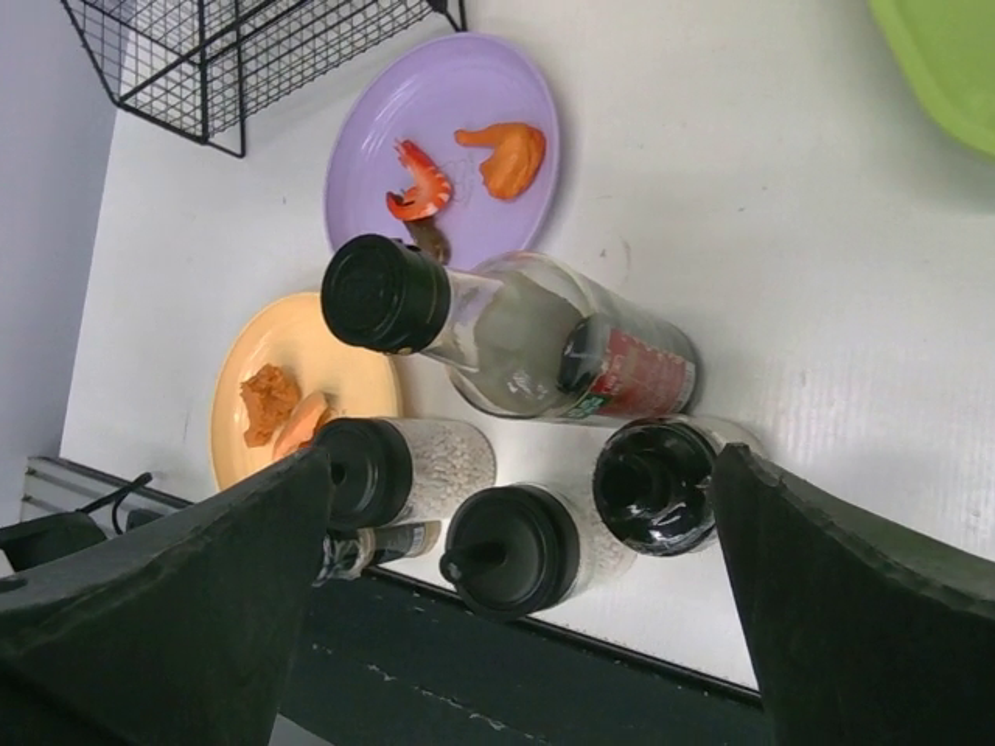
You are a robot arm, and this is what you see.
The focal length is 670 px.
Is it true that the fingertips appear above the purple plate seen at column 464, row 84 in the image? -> No.
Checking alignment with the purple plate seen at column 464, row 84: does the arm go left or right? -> For the purple plate seen at column 464, row 84, it's left.
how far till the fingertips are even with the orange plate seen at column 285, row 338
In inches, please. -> 11.2 in ahead.
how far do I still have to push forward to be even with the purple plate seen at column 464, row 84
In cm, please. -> Close to 38.2 cm.
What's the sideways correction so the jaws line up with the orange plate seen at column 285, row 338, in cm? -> Something like 19.1 cm to the left.
